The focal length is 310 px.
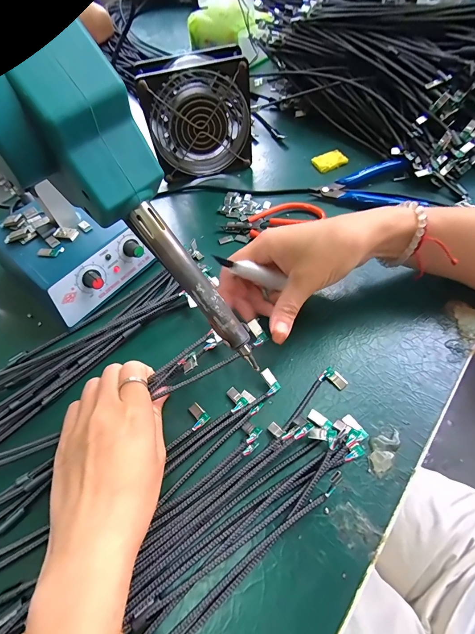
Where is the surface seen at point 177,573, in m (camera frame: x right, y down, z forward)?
(-0.037, 0.157, 0.189)

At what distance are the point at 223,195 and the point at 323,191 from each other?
12.1 cm

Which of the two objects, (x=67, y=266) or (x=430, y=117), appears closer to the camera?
(x=67, y=266)

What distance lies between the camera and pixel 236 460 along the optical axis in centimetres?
21.2

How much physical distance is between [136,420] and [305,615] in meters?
0.147

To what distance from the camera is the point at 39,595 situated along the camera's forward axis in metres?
0.150

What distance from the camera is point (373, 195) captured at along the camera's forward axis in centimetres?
34.8

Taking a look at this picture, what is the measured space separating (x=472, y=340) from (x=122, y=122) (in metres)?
0.288

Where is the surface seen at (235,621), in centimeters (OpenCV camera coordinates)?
(-0.1, 17.4, 17.7)

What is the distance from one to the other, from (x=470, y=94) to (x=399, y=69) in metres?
0.083

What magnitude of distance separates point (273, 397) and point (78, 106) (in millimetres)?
211

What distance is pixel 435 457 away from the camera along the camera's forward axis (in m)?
0.890

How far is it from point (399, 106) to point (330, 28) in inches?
5.92

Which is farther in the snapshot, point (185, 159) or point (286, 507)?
point (185, 159)

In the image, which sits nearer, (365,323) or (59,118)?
(59,118)

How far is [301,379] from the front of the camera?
0.816 feet

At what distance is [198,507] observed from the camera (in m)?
0.206

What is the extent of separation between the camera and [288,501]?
0.204 meters

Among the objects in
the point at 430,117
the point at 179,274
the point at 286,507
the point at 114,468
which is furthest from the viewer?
the point at 430,117

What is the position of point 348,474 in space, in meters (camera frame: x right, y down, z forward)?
(0.076, 0.107, 0.212)

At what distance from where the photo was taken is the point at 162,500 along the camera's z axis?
0.207 metres

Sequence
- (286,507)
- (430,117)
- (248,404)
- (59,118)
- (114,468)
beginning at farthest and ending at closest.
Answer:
(430,117) → (248,404) → (286,507) → (114,468) → (59,118)

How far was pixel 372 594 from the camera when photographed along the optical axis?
0.957 feet
